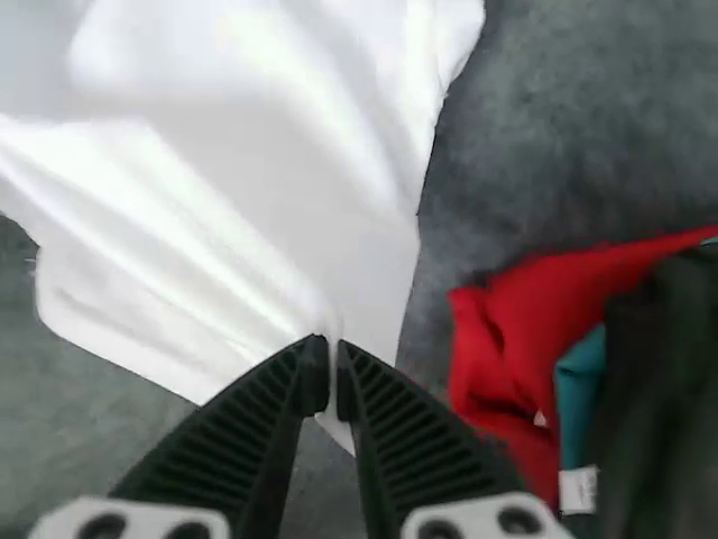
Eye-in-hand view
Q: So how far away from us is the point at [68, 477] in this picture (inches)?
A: 9.5in
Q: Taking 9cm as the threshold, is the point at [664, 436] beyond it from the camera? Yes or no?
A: yes
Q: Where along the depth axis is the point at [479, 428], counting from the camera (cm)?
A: 22.2cm
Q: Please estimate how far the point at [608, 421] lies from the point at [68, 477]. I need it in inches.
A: 9.5in
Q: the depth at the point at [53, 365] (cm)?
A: 23.0cm
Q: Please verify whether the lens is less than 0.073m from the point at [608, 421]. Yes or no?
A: no
